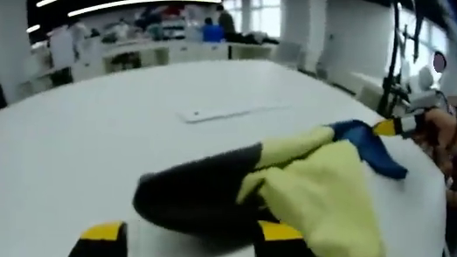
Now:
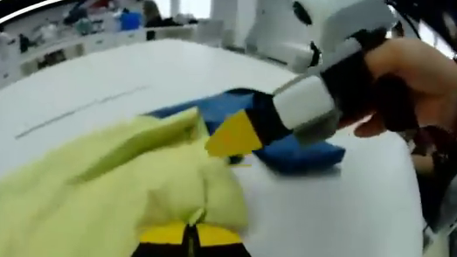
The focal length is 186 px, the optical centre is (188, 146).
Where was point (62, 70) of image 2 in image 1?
[181, 72]
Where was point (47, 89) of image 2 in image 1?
[184, 87]
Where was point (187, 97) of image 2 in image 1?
[318, 121]
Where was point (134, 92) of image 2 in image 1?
[280, 109]
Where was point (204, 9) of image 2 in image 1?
[275, 28]
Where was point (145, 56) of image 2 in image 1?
[260, 76]
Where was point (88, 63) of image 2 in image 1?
[207, 71]
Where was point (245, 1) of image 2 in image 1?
[315, 24]
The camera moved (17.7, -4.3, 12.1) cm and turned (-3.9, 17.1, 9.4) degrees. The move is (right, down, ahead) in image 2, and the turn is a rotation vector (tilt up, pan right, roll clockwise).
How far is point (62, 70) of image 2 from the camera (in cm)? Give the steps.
Same point in image 1: (181, 72)
Lens distortion: too large to triangulate
Depth ≈ 52.2 cm
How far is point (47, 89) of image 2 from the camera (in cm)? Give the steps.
Same point in image 1: (184, 87)
Lens distortion: too large to triangulate
Depth ≈ 37.2 cm
